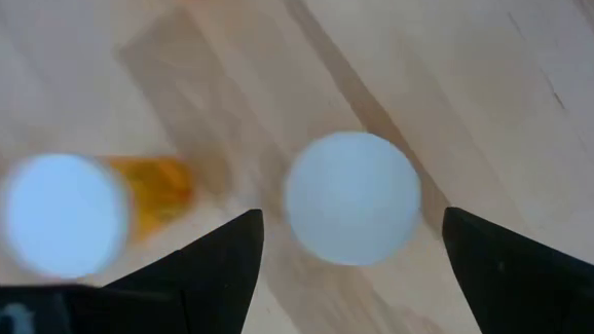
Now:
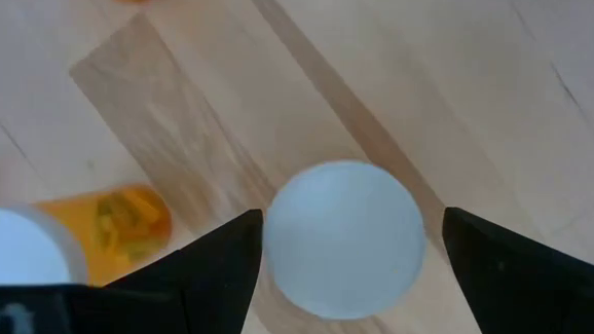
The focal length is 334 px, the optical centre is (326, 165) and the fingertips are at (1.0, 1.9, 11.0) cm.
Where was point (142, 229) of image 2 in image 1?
[171, 194]
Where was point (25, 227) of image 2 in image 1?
[85, 176]
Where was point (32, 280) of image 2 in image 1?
[82, 235]
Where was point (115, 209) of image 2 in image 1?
[148, 176]
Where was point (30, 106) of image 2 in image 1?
[76, 80]
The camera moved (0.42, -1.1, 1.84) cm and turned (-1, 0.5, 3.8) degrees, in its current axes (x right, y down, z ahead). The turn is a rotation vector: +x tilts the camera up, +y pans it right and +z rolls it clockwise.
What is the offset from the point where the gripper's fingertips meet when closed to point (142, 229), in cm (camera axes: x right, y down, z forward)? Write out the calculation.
Same point in image 1: (171, 194)
Lens distortion: small
Without the rotation = (171, 194) rotated by (1, -0.5, -3.8) degrees = (170, 199)
Disparity in y = 199 - 229 = -30 px
Pixels from centre = 199 - 165 = 34 px
Depth = (focal length * move down - pixels from centre * move ahead) / disparity = (334 * (-1.1) - 34 * 1.84) / (-30) = (-367.4 - 62.56) / (-30) = -429.96 / (-30) = 14.3 cm
Right of the camera = (x - centre x) * depth / focal length = (142 - 326) * 14.3 / 334 = -7.9 cm
Down from the camera = (y - centre y) * depth / focal length = (229 - 165) * 14.3 / 334 = 2.7 cm
Offset = (right, down, depth) - fingertips = (-7.9, 2.7, 14.3) - (1.0, 1.9, 11.0) = (-8.9, 0.8, 3.3) cm
If I closed now, would that point be between the fingertips? no
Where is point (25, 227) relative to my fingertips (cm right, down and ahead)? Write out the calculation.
Same point in image 1: (85, 176)
Lens distortion: small
Without the rotation = (85, 176) rotated by (1, -0.5, -3.8) degrees = (82, 186)
Disparity in x = 82 - 25 = 57 px
Pixels from centre = 82 - 326 = -244 px
Depth = (focal length * move right - pixels from centre * move ahead) / disparity = (334 * 0.42 - (-244) * 1.84) / 57 = (140.28 - (-448.96)) / 57 = 589.24 / 57 = 10.3 cm
Right of the camera = (x - centre x) * depth / focal length = (25 - 326) * 10.3 / 334 = -9.3 cm
Down from the camera = (y - centre y) * depth / focal length = (227 - 165) * 10.3 / 334 = 1.9 cm
Offset = (right, down, depth) - fingertips = (-9.3, 1.9, 10.3) - (1.0, 1.9, 11.0) = (-10.3, 0.0, -0.7) cm
If I closed now, would that point be between the fingertips? no
